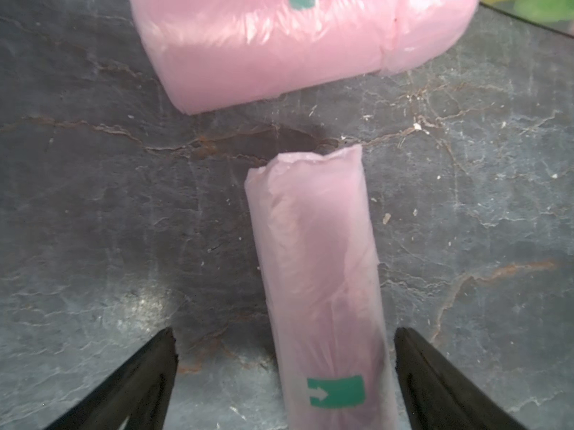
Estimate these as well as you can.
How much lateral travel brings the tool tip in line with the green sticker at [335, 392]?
1.9cm right

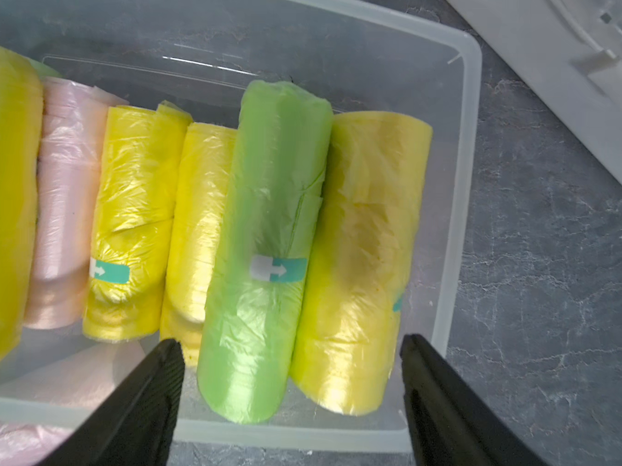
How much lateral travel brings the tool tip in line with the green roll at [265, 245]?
1.2cm left

